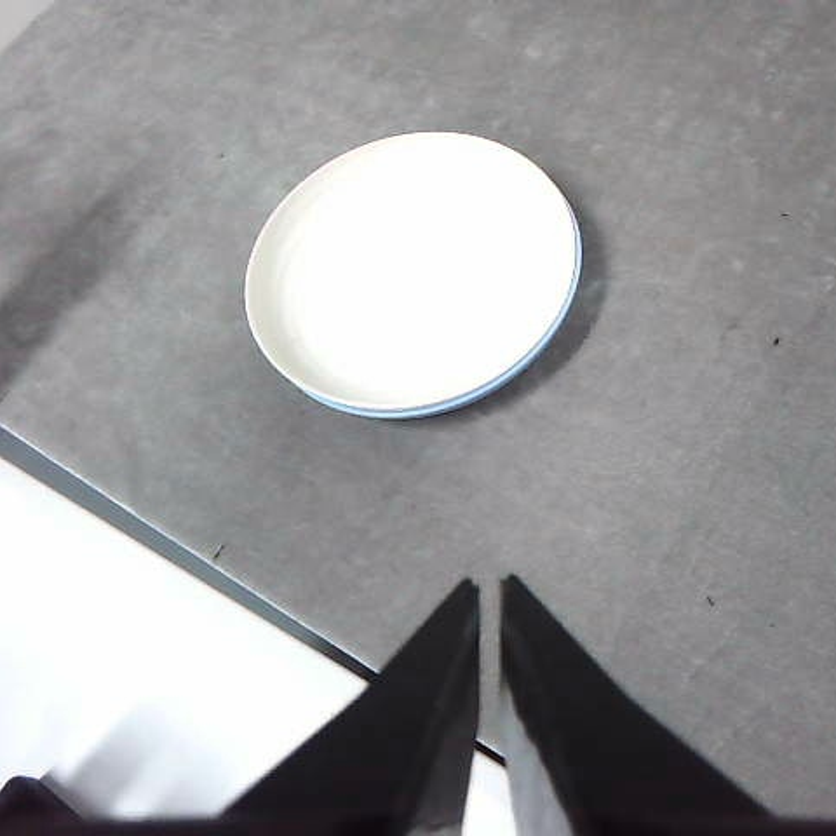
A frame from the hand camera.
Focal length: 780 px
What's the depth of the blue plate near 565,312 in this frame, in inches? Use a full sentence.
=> The distance between the lens and the blue plate near 565,312 is 17.2 inches.
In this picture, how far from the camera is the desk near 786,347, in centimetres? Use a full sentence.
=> The camera sees the desk near 786,347 at a depth of 42.3 centimetres.
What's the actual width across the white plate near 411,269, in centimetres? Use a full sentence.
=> The estimated width of the white plate near 411,269 is 20.2 centimetres.
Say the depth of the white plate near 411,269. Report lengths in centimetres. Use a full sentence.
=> From where the picture was taken, the white plate near 411,269 is about 49.4 centimetres away.
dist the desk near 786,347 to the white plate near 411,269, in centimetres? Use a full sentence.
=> distance from the desk near 786,347 to the white plate near 411,269 is roughly 22.7 centimetres
